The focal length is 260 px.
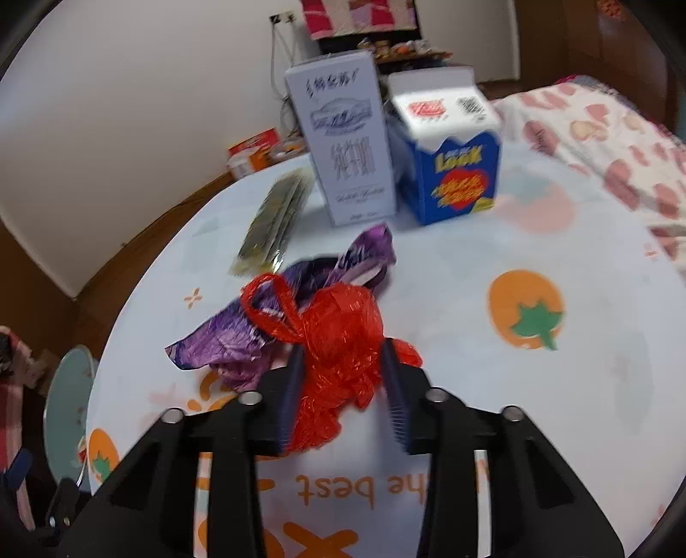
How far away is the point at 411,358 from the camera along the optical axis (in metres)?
0.122

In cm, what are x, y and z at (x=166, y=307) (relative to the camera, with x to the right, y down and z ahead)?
(-15.9, 2.4, 20.4)

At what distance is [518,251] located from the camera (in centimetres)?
15.6

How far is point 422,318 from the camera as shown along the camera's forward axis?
15.1cm

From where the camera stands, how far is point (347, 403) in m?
0.132

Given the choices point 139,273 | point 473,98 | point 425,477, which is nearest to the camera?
point 425,477

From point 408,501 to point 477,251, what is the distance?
161mm

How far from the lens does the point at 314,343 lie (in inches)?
4.42

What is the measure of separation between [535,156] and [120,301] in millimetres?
1986

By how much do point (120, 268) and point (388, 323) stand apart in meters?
2.216

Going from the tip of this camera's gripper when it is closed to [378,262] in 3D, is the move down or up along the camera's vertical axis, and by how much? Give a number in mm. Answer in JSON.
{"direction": "up", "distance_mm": 47}

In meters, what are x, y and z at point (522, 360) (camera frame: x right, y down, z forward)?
(0.101, 0.044, 0.117)

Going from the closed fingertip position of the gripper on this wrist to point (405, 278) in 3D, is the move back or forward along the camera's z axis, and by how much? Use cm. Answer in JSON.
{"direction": "forward", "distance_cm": 4.2}

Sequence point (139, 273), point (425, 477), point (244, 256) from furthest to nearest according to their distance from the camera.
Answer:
point (139, 273), point (244, 256), point (425, 477)

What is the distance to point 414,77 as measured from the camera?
0.137 metres

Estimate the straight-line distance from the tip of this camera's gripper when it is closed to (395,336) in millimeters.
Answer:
37

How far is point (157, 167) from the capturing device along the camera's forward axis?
1.384m

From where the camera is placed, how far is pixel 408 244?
188 millimetres

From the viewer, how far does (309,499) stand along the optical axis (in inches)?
4.01

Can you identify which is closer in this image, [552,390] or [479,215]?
[552,390]

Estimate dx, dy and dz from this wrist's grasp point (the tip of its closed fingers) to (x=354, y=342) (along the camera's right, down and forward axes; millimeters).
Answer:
(5, -11, -18)

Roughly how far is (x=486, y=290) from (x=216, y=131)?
75.01 inches

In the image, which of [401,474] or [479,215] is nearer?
[401,474]

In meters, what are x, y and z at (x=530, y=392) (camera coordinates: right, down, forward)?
(0.102, 0.059, 0.105)

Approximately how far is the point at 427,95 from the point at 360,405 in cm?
19.7

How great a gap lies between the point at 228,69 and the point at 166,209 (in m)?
1.102

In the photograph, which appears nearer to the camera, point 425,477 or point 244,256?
point 425,477
